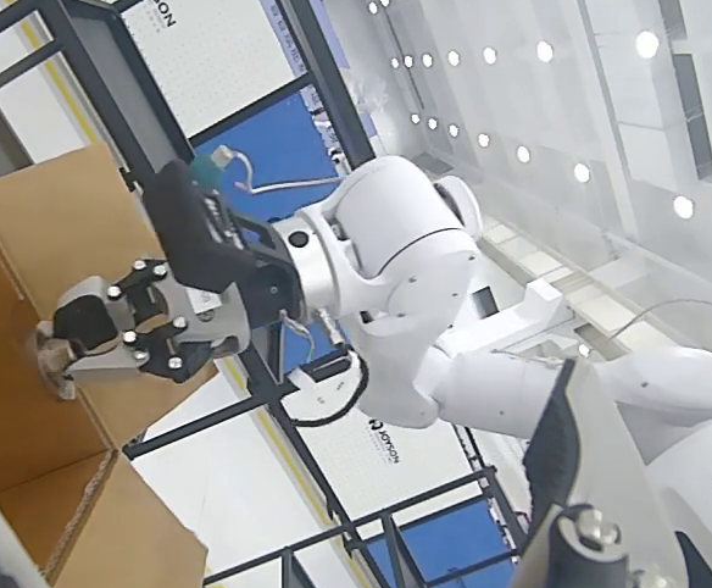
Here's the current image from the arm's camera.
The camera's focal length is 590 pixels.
Q: Who is nearer to the camera, the surface at (573,242) or the surface at (684,156)?
A: the surface at (684,156)
Q: How much farther into the scene does the surface at (221,133) lie than the surface at (683,521)?
A: 262 cm
Q: Tell me the distance between the camera and the hub at (56,358).
A: 35 cm
Q: Let me know the depth of the surface at (633,88).
A: 577 cm
Q: Range to the surface at (337,581)?
A: 341 cm
Q: Give an estimate of the distance between the surface at (633,88) and the hub at (56,358).
A: 636 cm
